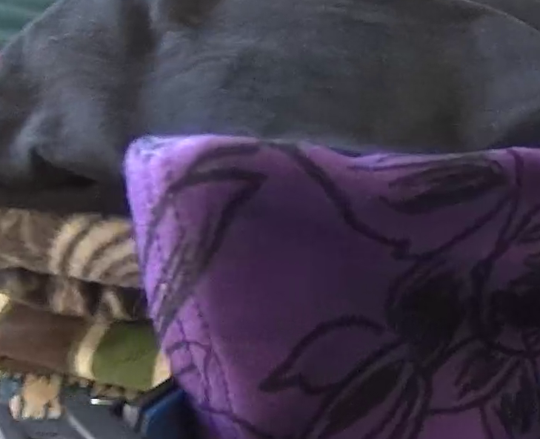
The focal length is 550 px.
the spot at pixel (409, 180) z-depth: 105 mm
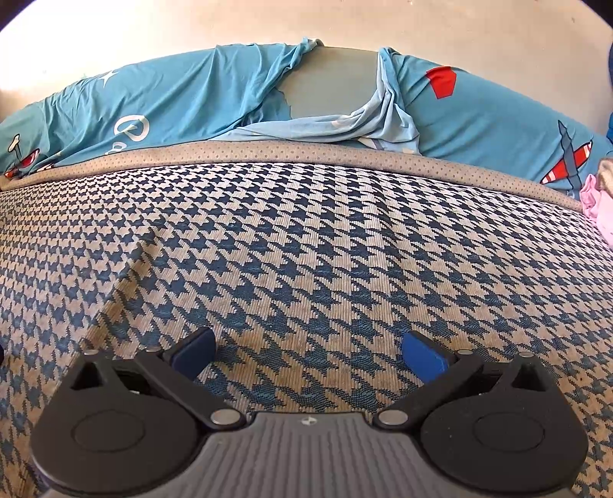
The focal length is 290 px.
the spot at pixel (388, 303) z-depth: 175 mm
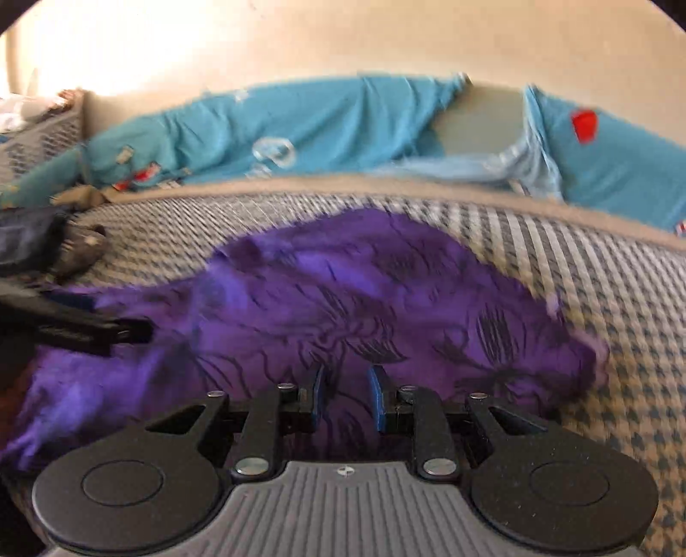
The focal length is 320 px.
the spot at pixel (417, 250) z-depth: 251 mm
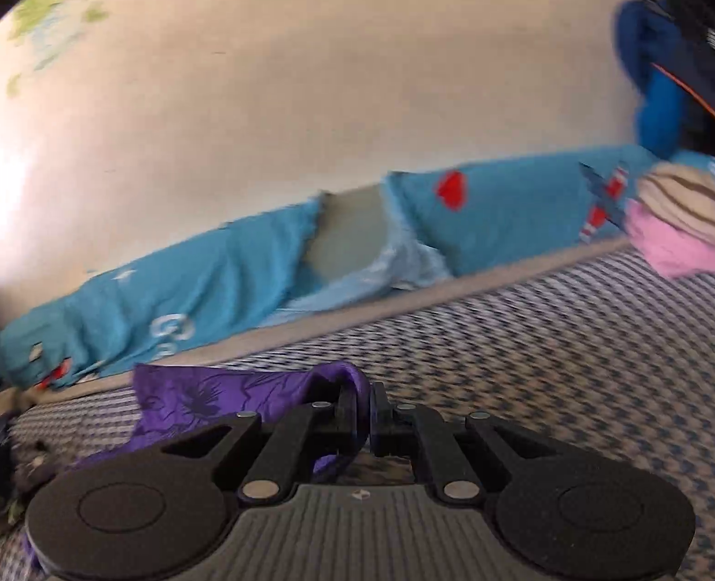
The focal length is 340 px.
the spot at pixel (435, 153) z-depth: 538 mm
